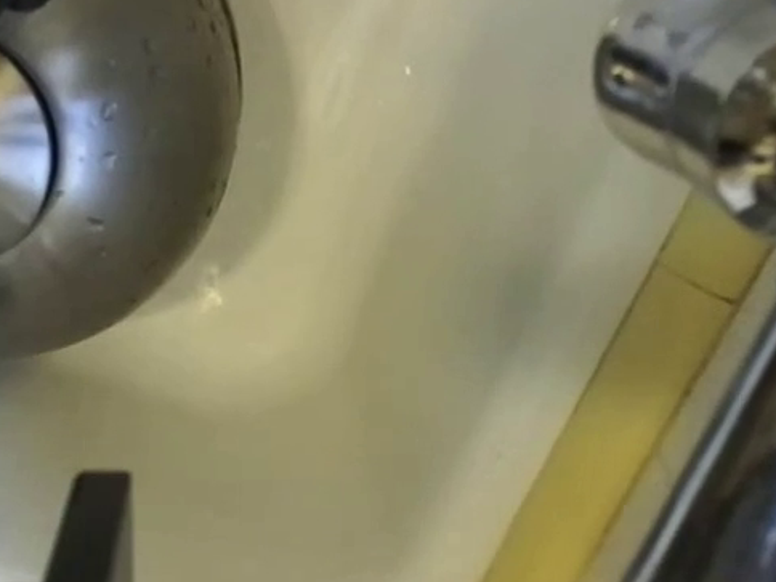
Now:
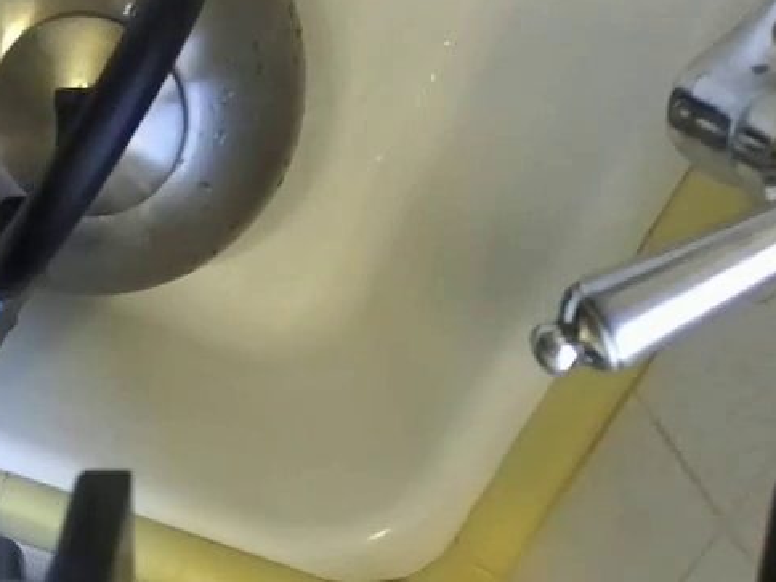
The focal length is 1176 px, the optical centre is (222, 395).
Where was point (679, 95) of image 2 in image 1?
[608, 50]
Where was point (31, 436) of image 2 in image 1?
out of view
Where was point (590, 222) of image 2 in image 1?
[587, 237]
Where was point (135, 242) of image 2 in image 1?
[23, 295]
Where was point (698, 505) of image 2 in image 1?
out of view
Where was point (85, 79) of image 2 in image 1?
out of view
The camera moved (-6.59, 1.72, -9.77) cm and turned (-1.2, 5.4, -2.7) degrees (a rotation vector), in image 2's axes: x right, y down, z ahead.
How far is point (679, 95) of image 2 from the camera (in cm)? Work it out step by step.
Same point in image 1: (608, 50)
Lens distortion: small
With the camera's turn undone = (608, 50) rotated by (1.2, -5.4, 2.7) degrees = (506, 48)
Shift in x = 506 - 679 = -173 px
Pixels from centre = 506 - 222 = 284 px
Depth = (focal length · move right - pixels from centre · move ahead) / shift = (1176 · (-6.59) - 284 · (-9.77)) / (-173) = (-7749.84 - (-2774.68)) / (-173) = -4975.16 / (-173) = 28.8 cm
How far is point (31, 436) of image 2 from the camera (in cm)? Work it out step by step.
Same point in image 1: out of view, so can't triangulate
Estimated depth ≈ 50.5 cm
